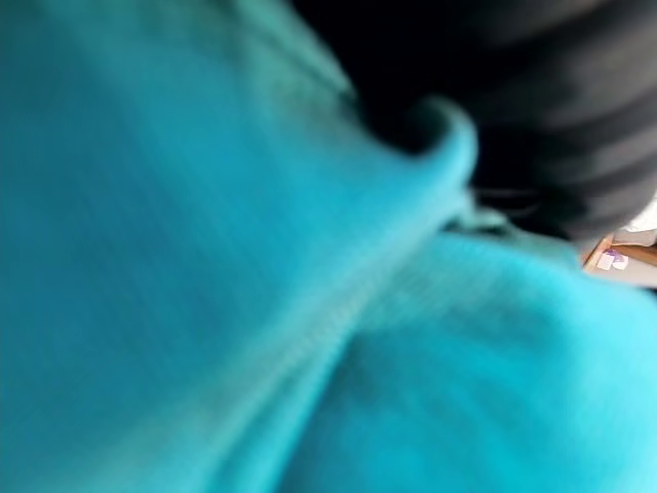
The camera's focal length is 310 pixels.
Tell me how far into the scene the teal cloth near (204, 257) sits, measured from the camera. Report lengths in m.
0.043m

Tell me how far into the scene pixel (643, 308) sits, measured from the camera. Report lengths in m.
0.061m

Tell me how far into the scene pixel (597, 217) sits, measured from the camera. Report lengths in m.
0.082m

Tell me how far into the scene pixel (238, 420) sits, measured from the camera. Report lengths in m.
0.045m

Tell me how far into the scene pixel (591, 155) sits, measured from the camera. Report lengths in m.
0.067m

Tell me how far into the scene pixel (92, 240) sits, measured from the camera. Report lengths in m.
0.041m

